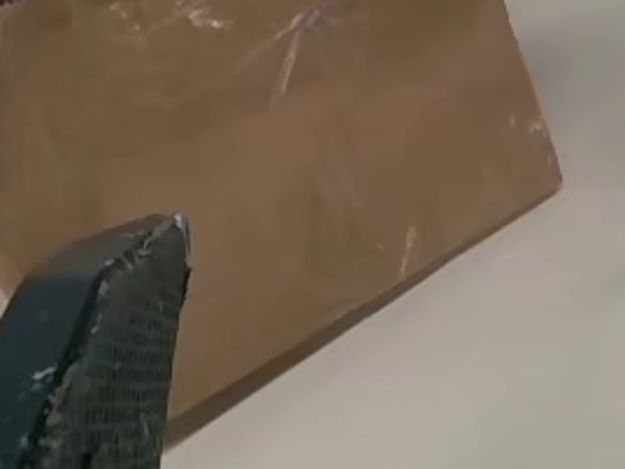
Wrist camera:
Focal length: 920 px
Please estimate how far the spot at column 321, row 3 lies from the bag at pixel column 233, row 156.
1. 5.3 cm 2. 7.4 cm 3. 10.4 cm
1

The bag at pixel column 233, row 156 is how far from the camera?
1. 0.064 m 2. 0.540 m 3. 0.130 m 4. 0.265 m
4

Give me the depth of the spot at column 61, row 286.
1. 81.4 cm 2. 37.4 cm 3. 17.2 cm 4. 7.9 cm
4

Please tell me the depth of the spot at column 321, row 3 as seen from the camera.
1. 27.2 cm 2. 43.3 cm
1

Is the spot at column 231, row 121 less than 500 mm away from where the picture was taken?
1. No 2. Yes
2

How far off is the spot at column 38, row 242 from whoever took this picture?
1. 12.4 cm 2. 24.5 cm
2

